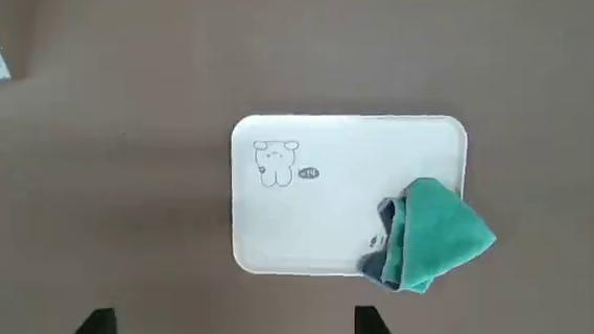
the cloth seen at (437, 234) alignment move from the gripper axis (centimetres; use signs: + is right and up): [23.1, -7.0]
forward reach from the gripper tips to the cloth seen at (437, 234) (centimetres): 34.9
